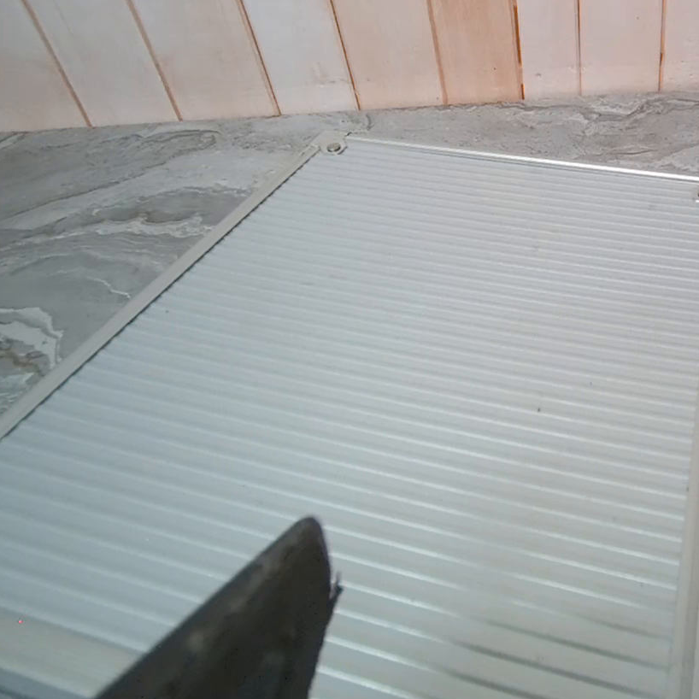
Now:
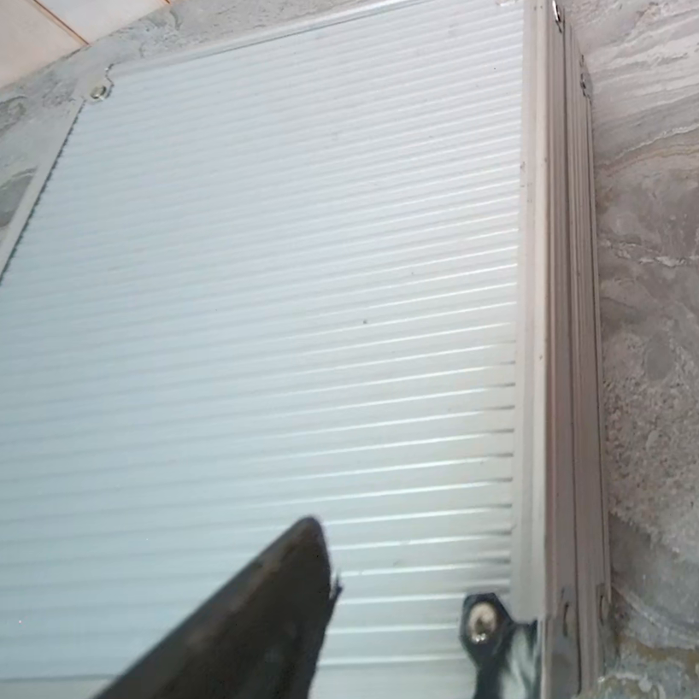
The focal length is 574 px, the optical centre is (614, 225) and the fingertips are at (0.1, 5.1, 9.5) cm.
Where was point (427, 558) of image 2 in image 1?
[566, 664]
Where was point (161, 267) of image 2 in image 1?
[352, 297]
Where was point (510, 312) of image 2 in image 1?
[686, 448]
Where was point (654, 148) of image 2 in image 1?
out of view
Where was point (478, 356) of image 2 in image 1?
[650, 479]
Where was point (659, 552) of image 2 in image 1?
out of view
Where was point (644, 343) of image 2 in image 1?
out of view
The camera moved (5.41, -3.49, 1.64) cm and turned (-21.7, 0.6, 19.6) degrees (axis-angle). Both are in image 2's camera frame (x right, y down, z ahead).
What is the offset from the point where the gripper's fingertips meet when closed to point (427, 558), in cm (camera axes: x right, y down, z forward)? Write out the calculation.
In image 1: (566, 664)
Lens distortion: small
Corrected for the turn = (566, 664) rotated by (21.7, -0.6, -19.6) degrees = (660, 383)
Disparity in x = 660 - 427 = 233 px
Pixels from centre = 660 - 614 = 46 px
Depth = (focal length · move right - pixels from centre · move ahead) / disparity = (574 · 5.41 - 46 · 1.64) / 233 = (3105.34 - 75.44) / 233 = 3029.9 / 233 = 13.0 cm
Right of the camera ≈ -4.2 cm
Down from the camera ≈ 7.1 cm
From the fingertips = (right, down, depth) - fingertips = (-4.2, 7.1, 13.0) - (0.1, 5.1, 9.5) = (-4.3, 2.0, 3.5) cm
Between the fingers? no
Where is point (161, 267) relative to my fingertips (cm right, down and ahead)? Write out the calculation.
In image 1: (352, 297)
Lens distortion: small
Corrected for the turn = (352, 297) rotated by (21.7, -0.6, -19.6) degrees = (348, 167)
Disparity in x = 348 - 161 = 187 px
Pixels from centre = 348 - 614 = -266 px
Depth = (focal length · move right - pixels from centre · move ahead) / disparity = (574 · 5.41 - (-266) · 1.64) / 187 = (3105.34 - (-436.24)) / 187 = 3541.58 / 187 = 18.9 cm
Right of the camera = (x - centre x) · depth / focal length = (161 - 614) · 18.9 / 574 = -14.9 cm
Down from the camera = (y - centre y) · depth / focal length = (267 - 225) · 18.9 / 574 = 1.4 cm
From the fingertips = (right, down, depth) - fingertips = (-14.9, 1.4, 18.9) - (0.1, 5.1, 9.5) = (-15.0, -3.7, 9.4) cm
Between the fingers? no
